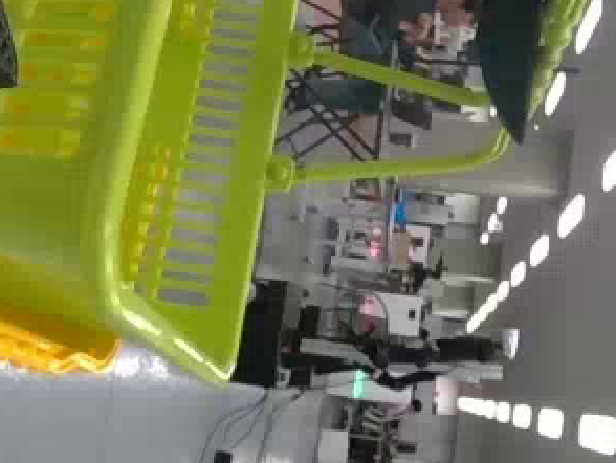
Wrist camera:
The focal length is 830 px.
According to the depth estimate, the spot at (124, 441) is 10.4 ft from the camera.
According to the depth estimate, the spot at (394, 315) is 25.5 ft from the camera.
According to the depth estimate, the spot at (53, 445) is 8.4 ft from the camera.
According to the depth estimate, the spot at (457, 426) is 29.0 ft from the camera.
